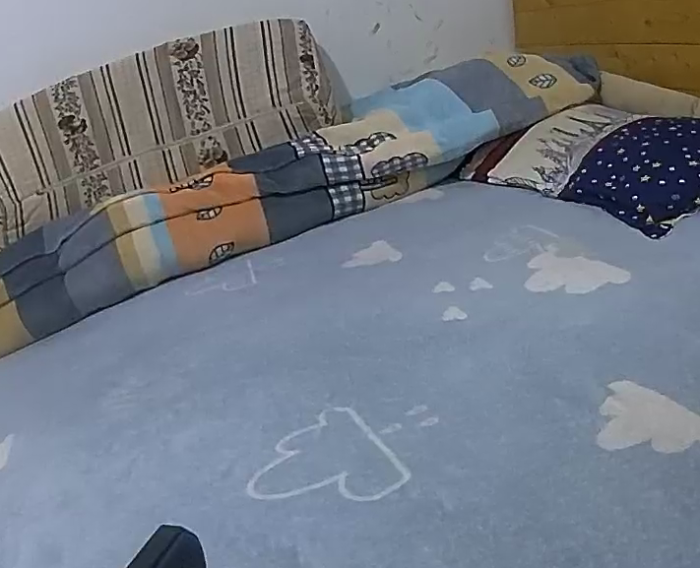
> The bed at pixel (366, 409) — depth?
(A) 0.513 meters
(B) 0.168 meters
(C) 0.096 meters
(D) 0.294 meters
(A) 0.513 meters
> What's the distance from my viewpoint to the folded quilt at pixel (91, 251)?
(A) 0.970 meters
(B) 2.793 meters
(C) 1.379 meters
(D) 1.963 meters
(A) 0.970 meters
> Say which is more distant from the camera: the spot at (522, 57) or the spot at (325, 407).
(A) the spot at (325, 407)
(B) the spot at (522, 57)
(B) the spot at (522, 57)
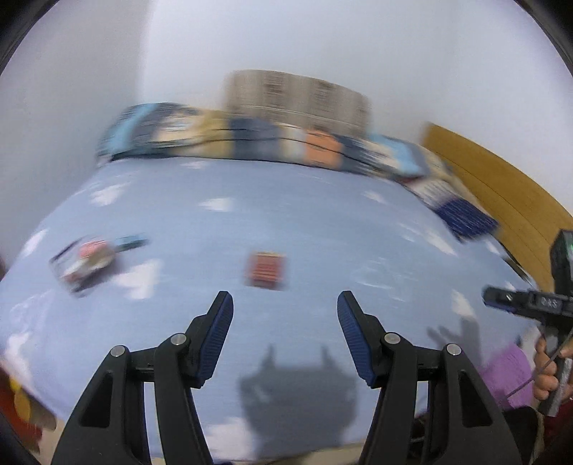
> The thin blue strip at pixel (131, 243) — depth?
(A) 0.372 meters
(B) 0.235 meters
(A) 0.372 meters
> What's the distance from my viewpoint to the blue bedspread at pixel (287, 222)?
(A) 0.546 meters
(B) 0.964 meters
(A) 0.546 meters
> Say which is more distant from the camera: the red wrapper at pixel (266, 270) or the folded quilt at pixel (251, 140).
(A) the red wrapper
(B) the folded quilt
(B) the folded quilt
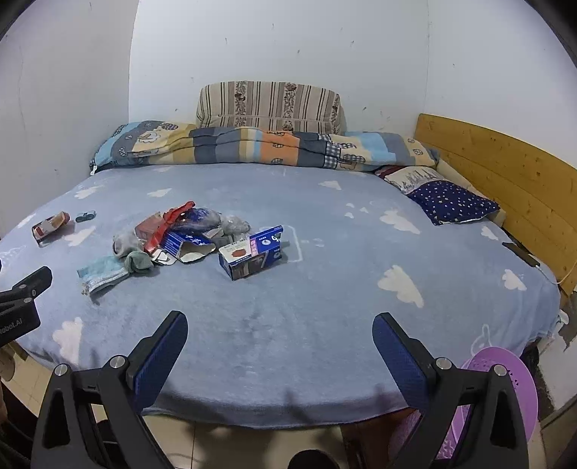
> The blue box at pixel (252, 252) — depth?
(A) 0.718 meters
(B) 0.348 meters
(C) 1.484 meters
(B) 0.348 meters
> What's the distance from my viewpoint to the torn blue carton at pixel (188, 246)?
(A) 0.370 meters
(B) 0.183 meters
(A) 0.370 meters
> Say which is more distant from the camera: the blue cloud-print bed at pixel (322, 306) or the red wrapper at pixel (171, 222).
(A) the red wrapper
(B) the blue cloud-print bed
(A) the red wrapper
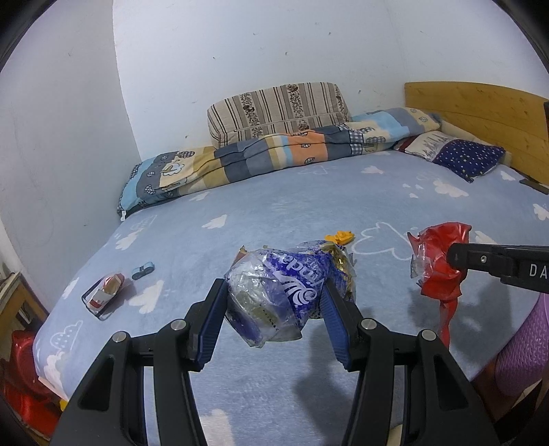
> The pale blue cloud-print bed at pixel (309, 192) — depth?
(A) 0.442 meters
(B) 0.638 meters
(B) 0.638 meters
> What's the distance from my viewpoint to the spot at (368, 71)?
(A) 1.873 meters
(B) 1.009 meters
(B) 1.009 meters
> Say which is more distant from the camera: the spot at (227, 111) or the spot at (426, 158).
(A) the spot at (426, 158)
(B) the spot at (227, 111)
(B) the spot at (227, 111)
